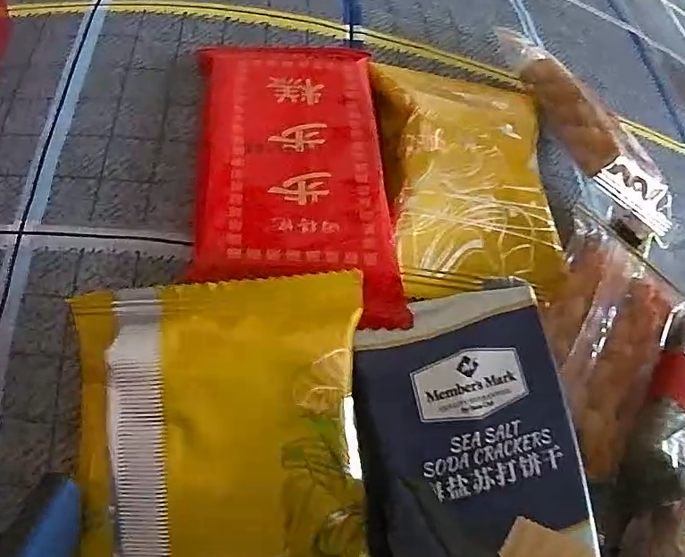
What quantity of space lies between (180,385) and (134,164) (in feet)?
0.26

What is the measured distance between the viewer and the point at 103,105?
16.8 cm

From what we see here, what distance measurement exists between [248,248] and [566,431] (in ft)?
0.32

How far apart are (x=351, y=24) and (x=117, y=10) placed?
0.10 m

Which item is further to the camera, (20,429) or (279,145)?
(279,145)

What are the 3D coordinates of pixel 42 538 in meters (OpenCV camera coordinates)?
(-0.051, 0.045, 0.077)

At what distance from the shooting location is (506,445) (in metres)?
0.13

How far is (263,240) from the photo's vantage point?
5.73 inches

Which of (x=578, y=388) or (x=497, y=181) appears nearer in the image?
(x=578, y=388)

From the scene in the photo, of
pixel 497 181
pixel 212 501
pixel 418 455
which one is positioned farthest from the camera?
pixel 497 181

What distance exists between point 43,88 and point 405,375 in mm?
153

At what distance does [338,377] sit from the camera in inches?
5.03

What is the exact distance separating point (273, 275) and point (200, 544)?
0.226ft

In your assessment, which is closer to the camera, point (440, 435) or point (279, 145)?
point (440, 435)

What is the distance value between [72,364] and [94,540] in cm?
4.8

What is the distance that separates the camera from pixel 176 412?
11.5cm

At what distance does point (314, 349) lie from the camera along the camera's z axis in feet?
0.43

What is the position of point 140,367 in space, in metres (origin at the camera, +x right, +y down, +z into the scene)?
(-0.046, 0.020, 0.118)

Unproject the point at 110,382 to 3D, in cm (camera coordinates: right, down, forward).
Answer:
(-5.2, 2.3, 11.5)

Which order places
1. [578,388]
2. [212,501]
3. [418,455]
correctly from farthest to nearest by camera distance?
[578,388] > [418,455] > [212,501]

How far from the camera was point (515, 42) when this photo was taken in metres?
0.22

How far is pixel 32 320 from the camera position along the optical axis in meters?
0.13

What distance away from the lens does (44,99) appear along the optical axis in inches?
6.40
